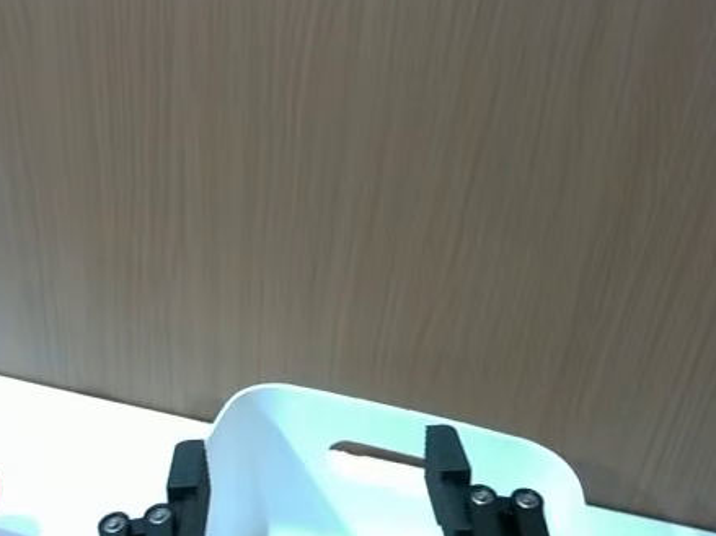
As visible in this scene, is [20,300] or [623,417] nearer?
[623,417]

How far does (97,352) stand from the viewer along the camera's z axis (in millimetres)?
506

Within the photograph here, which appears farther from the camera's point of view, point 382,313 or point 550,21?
point 382,313

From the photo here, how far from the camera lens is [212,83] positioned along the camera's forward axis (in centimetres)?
39.6

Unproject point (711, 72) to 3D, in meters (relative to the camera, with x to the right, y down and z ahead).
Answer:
(0.189, -0.105, 0.356)

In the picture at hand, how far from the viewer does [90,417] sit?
1.648 ft

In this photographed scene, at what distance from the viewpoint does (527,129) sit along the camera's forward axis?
0.383 m

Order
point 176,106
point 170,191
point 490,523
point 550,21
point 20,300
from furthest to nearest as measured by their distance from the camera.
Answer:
point 20,300
point 170,191
point 176,106
point 550,21
point 490,523

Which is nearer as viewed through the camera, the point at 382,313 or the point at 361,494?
the point at 361,494

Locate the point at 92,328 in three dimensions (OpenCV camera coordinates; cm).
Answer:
(-21.1, 4.8, 49.5)

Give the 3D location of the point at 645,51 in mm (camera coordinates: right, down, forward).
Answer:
(154, -117, 356)

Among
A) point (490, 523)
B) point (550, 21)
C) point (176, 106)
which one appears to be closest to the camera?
point (490, 523)

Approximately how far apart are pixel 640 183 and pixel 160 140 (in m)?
0.299

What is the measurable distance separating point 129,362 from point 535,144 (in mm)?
346

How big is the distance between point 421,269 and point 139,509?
252 millimetres

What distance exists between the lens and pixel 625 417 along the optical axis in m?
0.460

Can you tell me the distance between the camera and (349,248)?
1.421 feet

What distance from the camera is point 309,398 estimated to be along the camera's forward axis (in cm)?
38.3

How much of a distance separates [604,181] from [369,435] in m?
0.205

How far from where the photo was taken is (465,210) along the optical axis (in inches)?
16.15

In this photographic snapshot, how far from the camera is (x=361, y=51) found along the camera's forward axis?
0.375 m

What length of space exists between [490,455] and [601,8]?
0.833 feet

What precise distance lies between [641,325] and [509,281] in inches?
3.46
